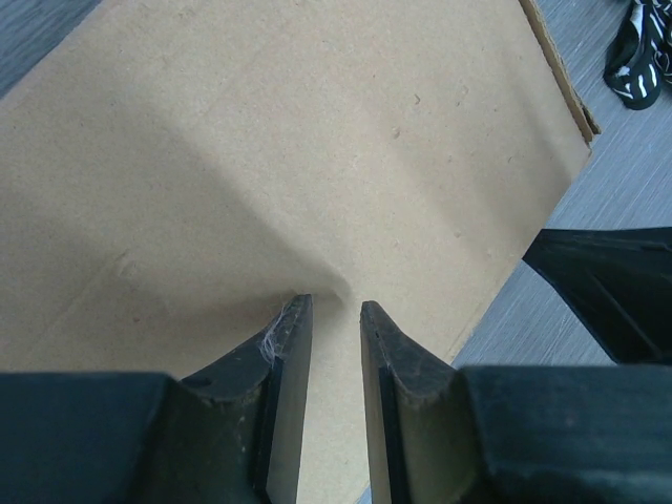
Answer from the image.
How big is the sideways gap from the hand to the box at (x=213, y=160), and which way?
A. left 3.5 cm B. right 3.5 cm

A. left 3.5 cm

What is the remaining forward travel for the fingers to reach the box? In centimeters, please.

2.0 cm

